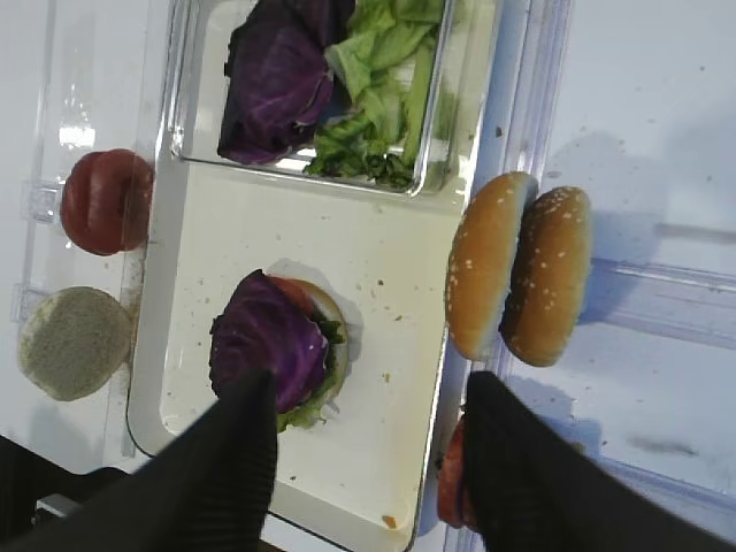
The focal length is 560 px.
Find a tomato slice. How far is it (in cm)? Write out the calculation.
Pixel: (297, 296)
Edge pixels: (280, 277), (312, 311)
Span in pixels = sqrt((312 - 280)^2 + (311 - 277)^2) = 47 px
Actual span ≈ 3.3 cm
Distance from the camera = focal length * actual span / span in pixels = 560 * 3.3 / 47 = 39.3 cm
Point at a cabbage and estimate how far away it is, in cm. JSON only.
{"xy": [280, 91], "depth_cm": 37.8}
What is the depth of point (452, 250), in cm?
25.1
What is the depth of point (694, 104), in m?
0.291
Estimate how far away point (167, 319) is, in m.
0.460
